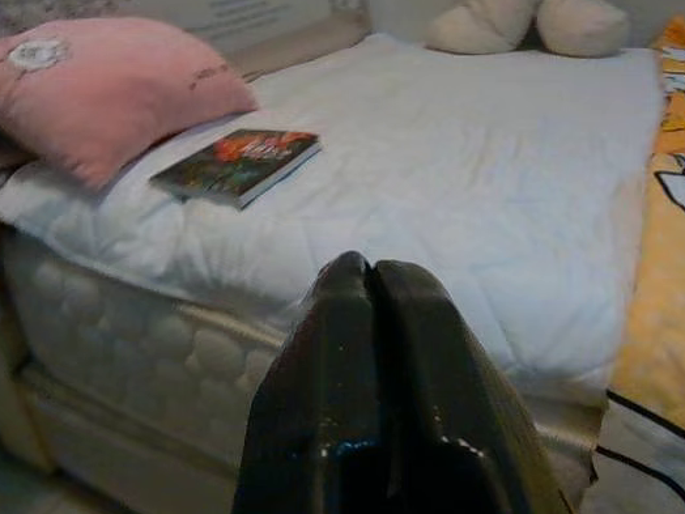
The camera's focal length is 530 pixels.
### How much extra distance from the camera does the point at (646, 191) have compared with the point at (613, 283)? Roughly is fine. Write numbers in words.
Eighty-four millimetres

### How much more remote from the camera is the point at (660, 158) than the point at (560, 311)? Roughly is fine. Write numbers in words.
One hundred fifty-nine millimetres

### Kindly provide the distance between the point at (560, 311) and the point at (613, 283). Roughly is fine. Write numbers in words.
Fifty-six millimetres

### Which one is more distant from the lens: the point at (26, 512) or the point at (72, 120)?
The point at (26, 512)

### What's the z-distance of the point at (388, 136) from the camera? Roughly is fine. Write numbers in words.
Seven hundred fifty-four millimetres

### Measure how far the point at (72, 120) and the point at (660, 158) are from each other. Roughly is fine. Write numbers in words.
Six hundred ninety-seven millimetres

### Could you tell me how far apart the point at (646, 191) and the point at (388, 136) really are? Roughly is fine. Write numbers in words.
Three hundred forty-one millimetres

